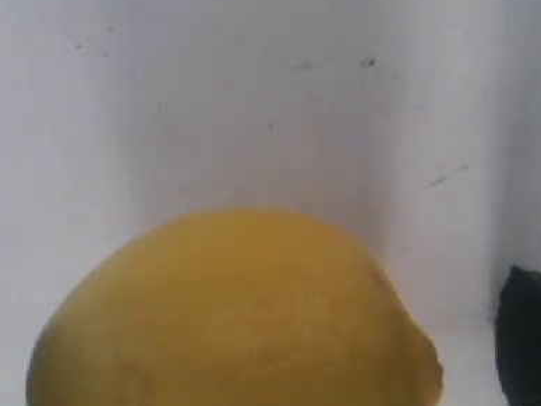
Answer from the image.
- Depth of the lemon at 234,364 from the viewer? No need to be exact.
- The camera is 91 millimeters from the lemon at 234,364.
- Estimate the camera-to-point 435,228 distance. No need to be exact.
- 135 millimeters from the camera.
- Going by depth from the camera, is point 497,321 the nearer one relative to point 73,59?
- yep
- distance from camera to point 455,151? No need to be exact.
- Its depth is about 133 millimeters.
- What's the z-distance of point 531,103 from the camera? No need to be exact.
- Estimated at 129 millimeters.
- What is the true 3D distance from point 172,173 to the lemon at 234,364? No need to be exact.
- About 65 millimeters apart.
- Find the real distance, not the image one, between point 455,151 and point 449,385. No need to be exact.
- I'd say 45 millimeters.
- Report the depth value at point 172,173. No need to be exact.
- Its depth is about 148 millimeters.
